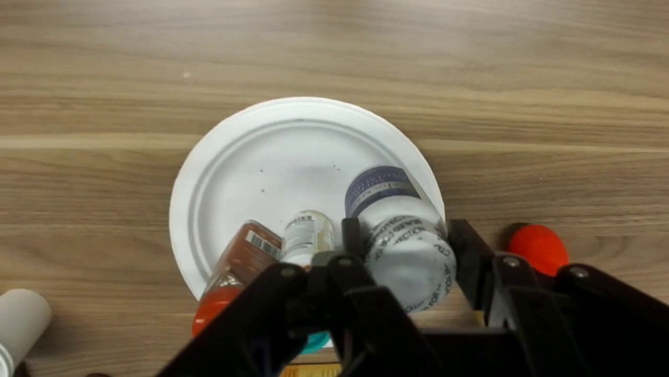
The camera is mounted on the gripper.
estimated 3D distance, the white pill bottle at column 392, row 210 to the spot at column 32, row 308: 33.4 centimeters
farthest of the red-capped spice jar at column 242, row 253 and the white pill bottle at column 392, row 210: the red-capped spice jar
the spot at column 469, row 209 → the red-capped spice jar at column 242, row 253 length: 19.0 centimeters
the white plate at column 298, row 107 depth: 27.2 centimeters
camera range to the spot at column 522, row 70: 29.0 centimeters
